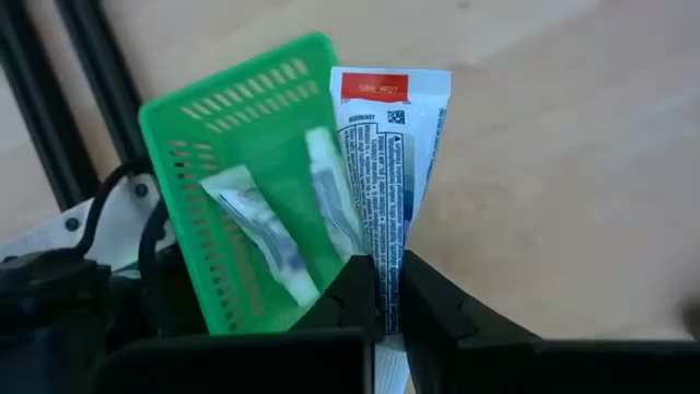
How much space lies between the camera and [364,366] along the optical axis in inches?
1.45

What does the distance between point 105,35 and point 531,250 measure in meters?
0.325

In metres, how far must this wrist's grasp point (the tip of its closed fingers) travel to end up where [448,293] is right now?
0.036

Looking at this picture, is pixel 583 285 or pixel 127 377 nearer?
pixel 127 377

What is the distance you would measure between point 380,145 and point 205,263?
149 mm

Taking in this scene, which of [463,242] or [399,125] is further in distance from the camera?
[463,242]

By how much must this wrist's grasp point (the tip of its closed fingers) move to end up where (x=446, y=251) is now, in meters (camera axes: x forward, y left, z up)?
(0.119, -0.050, -0.013)

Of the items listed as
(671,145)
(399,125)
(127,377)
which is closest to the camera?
(127,377)

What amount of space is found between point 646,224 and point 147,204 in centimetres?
30.6

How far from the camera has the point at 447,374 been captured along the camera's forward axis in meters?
0.061

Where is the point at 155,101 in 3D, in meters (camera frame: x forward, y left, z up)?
(0.194, 0.109, 0.055)

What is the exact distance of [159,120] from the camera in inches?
7.77

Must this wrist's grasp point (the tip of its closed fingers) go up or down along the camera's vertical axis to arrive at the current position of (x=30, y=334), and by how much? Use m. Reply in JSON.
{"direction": "down", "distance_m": 0.020}

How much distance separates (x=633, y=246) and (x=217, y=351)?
0.250m

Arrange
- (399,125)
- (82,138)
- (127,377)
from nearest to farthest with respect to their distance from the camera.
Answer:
(127,377)
(399,125)
(82,138)

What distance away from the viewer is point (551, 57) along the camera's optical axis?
0.212m

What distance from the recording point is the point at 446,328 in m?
0.062

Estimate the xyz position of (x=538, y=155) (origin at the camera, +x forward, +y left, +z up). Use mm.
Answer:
(216, -114, 28)

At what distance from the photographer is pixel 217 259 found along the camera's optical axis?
207 millimetres

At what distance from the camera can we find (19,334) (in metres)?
0.101

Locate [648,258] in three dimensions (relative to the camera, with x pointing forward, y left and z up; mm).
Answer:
(207, -174, -34)

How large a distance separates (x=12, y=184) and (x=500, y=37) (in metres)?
0.370

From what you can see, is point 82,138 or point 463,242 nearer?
point 463,242

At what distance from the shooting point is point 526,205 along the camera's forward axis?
21.8 centimetres

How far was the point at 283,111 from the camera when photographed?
237mm

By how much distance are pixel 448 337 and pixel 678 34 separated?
0.816ft

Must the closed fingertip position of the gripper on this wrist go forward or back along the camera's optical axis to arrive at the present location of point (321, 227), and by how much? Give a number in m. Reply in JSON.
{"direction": "forward", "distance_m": 0.127}
